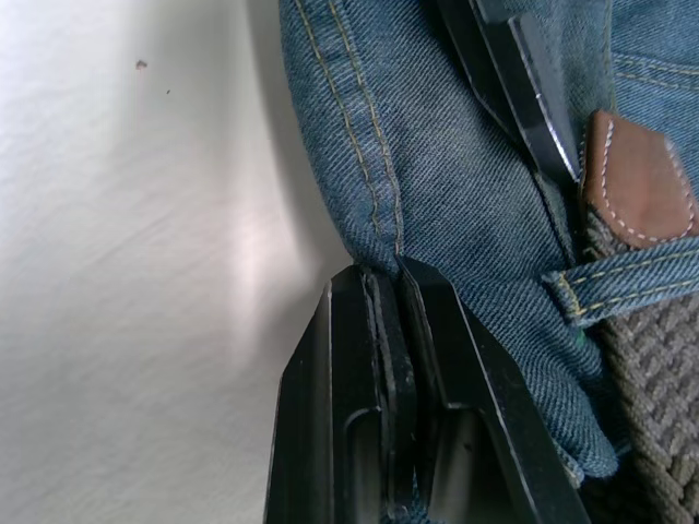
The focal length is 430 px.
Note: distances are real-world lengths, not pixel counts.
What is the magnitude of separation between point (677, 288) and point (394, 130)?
7.2cm

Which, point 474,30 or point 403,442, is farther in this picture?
point 474,30

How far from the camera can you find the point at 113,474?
89 mm

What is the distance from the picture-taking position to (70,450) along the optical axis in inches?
3.44

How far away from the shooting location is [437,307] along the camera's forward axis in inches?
2.79

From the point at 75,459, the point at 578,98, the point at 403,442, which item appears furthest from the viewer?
the point at 578,98

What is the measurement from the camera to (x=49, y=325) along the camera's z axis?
91 millimetres

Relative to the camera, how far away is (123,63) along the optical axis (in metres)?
0.108

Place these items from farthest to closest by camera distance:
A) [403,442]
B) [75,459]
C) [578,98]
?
[578,98] > [75,459] > [403,442]

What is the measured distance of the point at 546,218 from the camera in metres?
0.104

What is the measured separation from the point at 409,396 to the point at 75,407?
7.3cm

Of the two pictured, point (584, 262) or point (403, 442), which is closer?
point (403, 442)

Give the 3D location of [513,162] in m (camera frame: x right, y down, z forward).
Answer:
(0.042, -0.024, 0.107)

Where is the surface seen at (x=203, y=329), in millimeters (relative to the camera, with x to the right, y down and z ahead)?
(-33, 17, 98)

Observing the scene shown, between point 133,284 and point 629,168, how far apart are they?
0.407 ft

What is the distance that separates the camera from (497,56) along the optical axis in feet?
0.320

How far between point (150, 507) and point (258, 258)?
5.8 centimetres

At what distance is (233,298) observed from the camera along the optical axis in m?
0.101

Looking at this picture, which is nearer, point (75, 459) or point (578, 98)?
point (75, 459)

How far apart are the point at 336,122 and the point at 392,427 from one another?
6.1 centimetres

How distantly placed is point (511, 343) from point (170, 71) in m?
0.107

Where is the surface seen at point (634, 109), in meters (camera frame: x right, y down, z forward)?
(0.088, -0.045, 0.129)

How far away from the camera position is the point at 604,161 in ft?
0.351
